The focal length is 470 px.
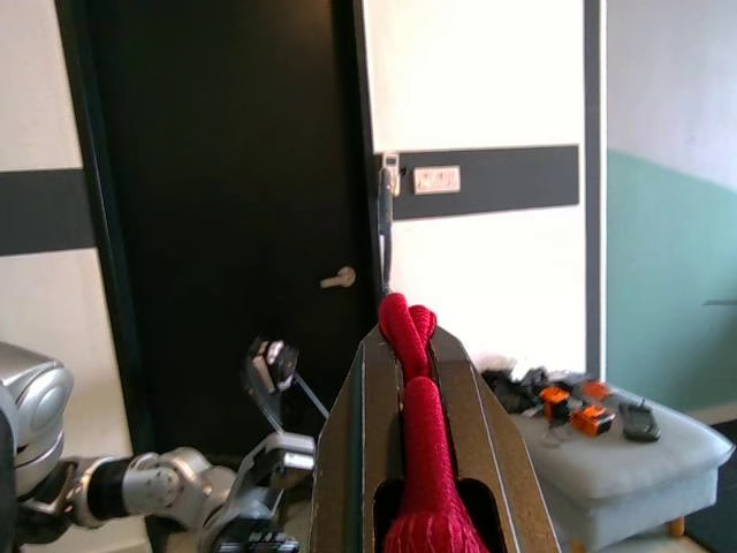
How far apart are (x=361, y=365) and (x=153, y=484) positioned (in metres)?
0.429

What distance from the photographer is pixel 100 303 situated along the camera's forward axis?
4.141 ft

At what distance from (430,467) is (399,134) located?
142.6 centimetres

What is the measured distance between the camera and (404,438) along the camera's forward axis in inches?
2.73

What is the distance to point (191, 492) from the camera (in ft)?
1.409

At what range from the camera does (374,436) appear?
0.070 metres

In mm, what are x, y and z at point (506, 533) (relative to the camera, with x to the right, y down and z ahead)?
(19, 37, 65)

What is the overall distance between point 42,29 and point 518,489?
1.443 m

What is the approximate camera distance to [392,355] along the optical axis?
0.287ft

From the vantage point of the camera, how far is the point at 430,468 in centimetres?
6.3

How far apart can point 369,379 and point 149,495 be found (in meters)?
0.438

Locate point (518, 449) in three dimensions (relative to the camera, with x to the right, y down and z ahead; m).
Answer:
(0.023, 0.028, 0.071)

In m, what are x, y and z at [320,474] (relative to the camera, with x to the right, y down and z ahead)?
(-0.007, 0.031, 0.071)

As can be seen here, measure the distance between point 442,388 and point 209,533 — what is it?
1.424ft

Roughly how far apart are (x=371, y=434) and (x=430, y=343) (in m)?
0.026

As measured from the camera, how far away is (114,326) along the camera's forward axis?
49.95 inches

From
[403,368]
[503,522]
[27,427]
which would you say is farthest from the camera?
[27,427]

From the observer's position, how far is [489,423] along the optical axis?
0.074 m

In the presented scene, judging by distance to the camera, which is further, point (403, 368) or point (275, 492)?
point (275, 492)

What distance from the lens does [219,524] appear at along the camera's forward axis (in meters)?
0.417

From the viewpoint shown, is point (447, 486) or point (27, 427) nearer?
point (447, 486)

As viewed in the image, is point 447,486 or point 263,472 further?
point 263,472

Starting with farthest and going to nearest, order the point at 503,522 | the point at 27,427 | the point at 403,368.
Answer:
the point at 27,427 > the point at 403,368 > the point at 503,522
